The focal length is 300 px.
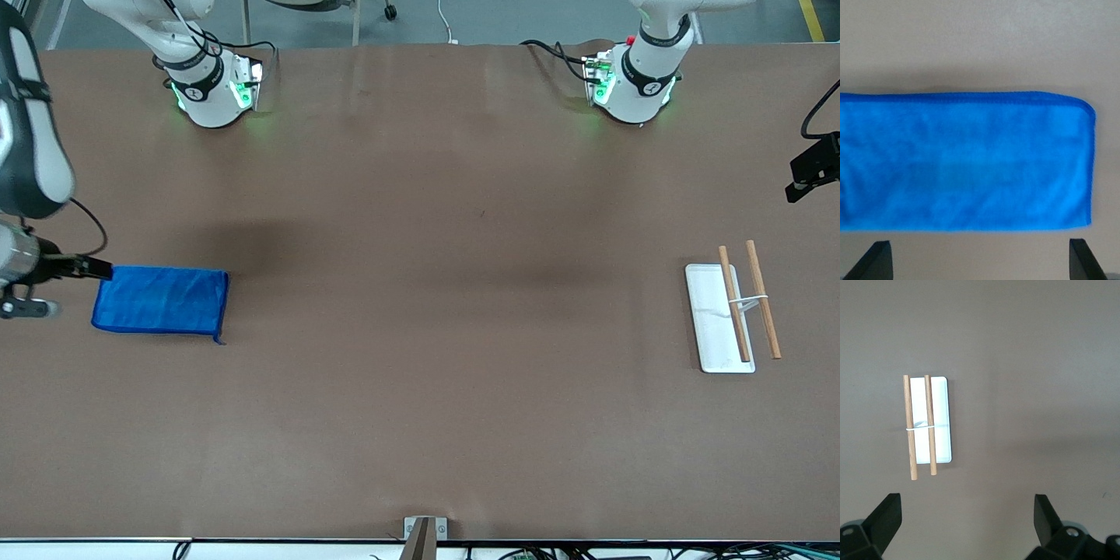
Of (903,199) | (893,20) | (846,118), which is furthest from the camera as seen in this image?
(903,199)

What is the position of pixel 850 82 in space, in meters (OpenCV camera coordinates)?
(-0.122, -0.055, 0.293)

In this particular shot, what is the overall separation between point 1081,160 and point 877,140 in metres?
0.206

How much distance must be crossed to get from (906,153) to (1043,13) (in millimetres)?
188

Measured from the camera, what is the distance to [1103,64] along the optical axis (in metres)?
0.278

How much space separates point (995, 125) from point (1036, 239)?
0.460ft

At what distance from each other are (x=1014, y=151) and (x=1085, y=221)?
111 mm

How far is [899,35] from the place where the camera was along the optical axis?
0.279 m

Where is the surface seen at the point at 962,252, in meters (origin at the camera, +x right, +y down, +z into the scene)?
(-0.019, 0.127, 0.343)

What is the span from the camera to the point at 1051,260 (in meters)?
0.341

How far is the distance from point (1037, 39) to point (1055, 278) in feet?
0.881

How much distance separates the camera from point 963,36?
0.907 feet

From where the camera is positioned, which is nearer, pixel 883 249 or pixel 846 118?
pixel 883 249

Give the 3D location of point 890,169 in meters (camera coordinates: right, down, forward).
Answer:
(-0.092, 0.030, 0.316)

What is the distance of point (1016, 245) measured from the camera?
33.8 cm

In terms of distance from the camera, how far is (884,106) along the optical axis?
295 mm

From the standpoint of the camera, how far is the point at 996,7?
268mm

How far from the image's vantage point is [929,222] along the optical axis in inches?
13.00

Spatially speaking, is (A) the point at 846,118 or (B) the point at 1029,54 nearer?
(B) the point at 1029,54

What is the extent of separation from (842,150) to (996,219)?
0.570 ft

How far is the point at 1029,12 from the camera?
0.878 ft

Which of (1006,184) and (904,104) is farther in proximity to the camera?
(1006,184)

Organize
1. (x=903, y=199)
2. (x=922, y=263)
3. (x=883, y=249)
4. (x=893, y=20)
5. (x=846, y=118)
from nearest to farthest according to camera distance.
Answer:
1. (x=883, y=249)
2. (x=893, y=20)
3. (x=846, y=118)
4. (x=903, y=199)
5. (x=922, y=263)
